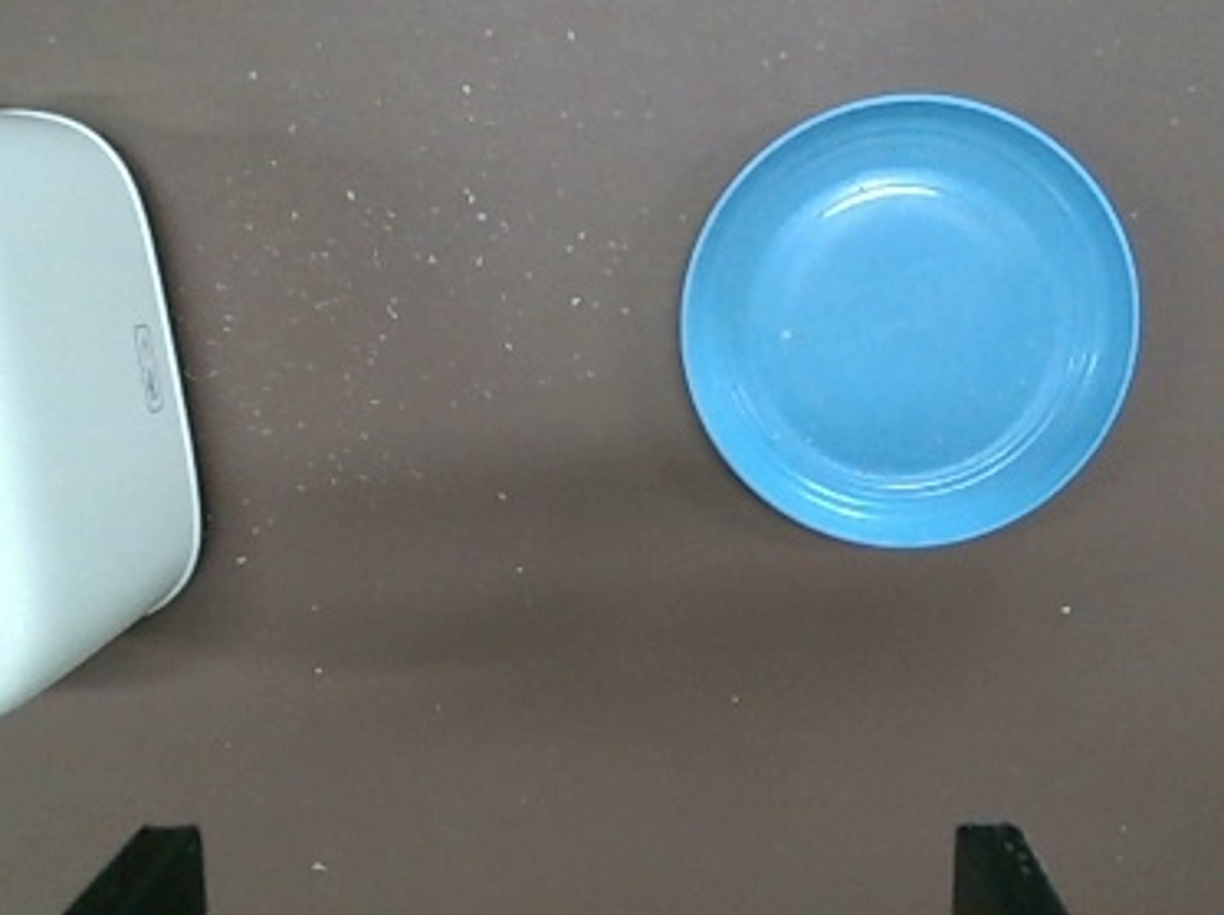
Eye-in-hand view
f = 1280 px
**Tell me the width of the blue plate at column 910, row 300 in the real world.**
approximately 0.196 m

